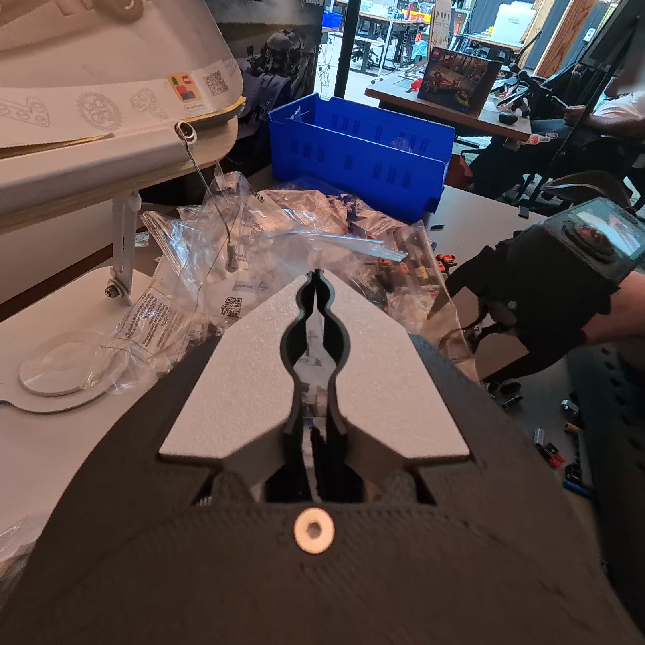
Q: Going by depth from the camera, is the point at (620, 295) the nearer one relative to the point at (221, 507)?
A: no
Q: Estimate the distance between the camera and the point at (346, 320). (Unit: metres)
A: 0.102 m
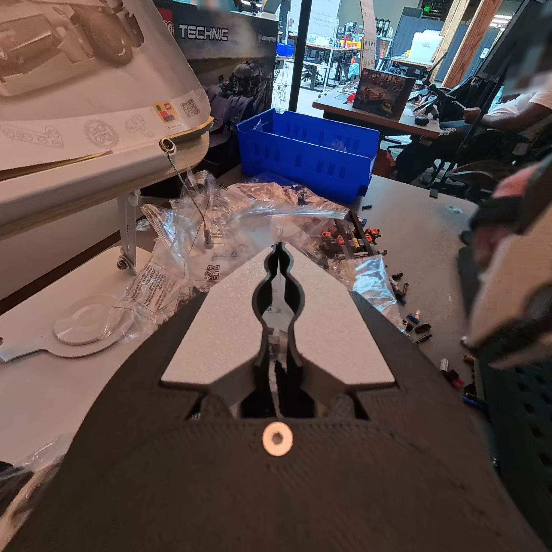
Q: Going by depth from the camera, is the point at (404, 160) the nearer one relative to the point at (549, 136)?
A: no
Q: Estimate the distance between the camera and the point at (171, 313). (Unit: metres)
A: 0.273 m
